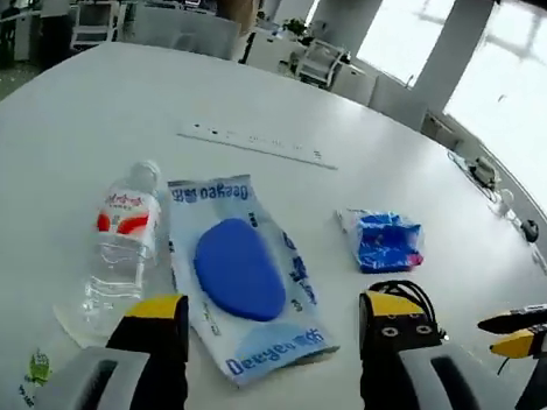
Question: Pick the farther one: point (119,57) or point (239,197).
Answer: Point (119,57).

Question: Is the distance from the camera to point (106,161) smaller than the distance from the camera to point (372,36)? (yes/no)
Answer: Yes.

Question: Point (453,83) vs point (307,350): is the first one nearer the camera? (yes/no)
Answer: No.

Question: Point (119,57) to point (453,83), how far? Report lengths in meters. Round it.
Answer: About 2.93 metres.

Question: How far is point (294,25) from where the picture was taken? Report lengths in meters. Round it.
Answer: About 2.77 metres.

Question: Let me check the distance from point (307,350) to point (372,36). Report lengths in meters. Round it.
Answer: About 4.50 metres.

